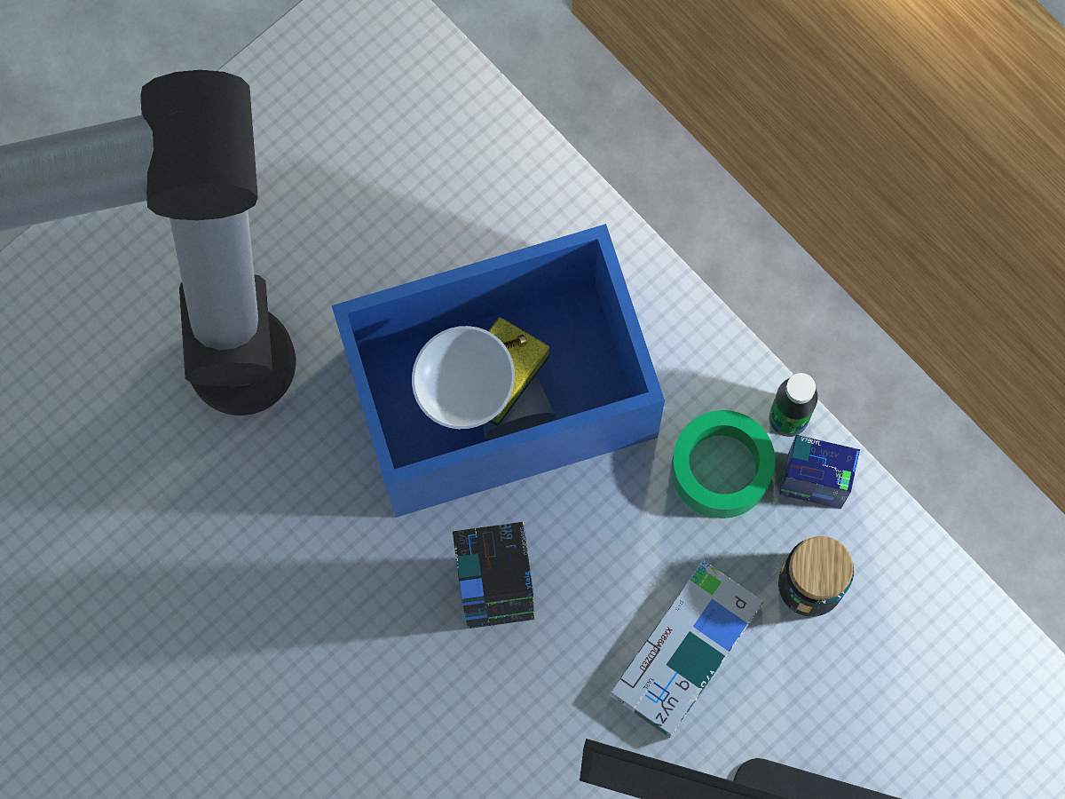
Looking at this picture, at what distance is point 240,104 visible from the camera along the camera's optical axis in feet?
6.539

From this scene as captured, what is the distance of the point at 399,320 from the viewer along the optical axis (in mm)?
2593

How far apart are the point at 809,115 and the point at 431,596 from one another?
2.855ft

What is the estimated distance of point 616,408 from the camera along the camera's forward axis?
2483 millimetres

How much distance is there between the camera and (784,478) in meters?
2.597

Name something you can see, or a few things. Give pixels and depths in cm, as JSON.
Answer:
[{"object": "box", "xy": [494, 574], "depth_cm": 241.7}]

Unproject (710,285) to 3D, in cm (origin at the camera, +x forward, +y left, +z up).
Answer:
(347.3, -25.6, 16.4)

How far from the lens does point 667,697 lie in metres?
2.551

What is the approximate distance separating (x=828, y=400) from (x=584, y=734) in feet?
3.278

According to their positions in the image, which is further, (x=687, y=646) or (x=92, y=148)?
(x=687, y=646)

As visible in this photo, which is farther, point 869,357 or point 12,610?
point 869,357

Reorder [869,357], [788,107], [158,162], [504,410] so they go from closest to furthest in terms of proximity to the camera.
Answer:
[158,162] < [504,410] < [788,107] < [869,357]

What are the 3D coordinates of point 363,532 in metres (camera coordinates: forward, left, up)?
(2.627, 0.184, -0.144)

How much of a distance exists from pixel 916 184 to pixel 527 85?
79.7 centimetres

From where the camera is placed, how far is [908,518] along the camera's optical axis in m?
2.625

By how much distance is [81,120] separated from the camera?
139.47 inches

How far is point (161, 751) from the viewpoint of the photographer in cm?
257.1

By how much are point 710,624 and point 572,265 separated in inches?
16.20
